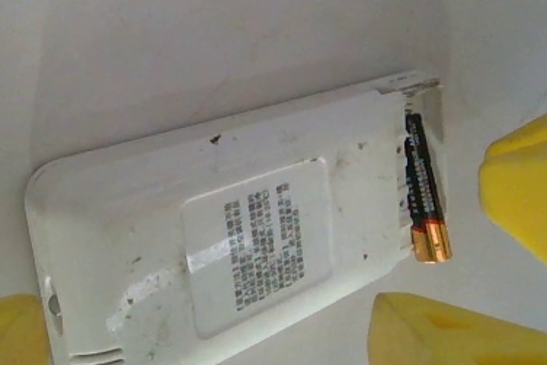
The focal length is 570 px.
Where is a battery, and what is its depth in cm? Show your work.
Position in the image: (421, 182)
Opposite edges: (411, 112), (434, 263)
Size in pixels = √((434 - 411)² + (263 - 112)²) = 153 px
Physical size ≈ 4.3 cm
Depth = focal length × physical size / size in pixels = 570 × 4.3 / 153 = 16.0 cm
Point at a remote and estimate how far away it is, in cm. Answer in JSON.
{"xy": [213, 271], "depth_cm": 12.0}
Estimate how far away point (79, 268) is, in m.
0.105
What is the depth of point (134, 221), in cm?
10.9
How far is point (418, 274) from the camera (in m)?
0.190
